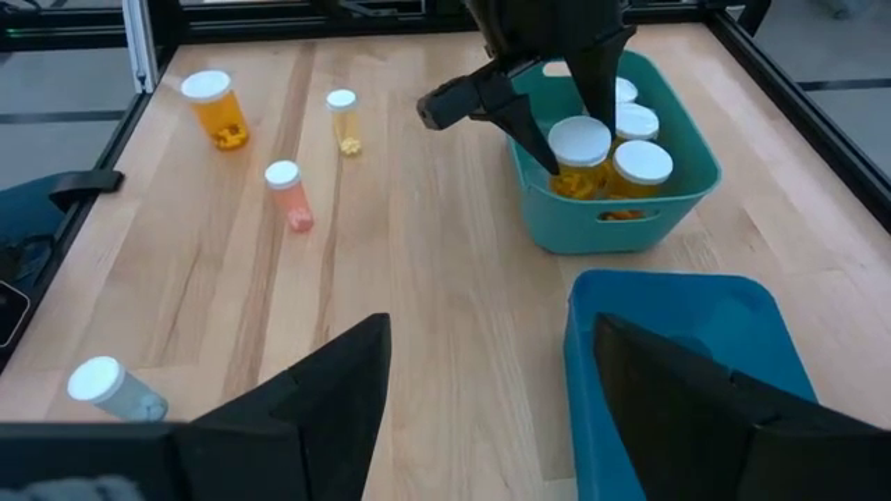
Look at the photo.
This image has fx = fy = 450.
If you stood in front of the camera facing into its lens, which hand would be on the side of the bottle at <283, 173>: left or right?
right

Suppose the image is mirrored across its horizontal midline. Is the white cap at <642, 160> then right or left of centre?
right

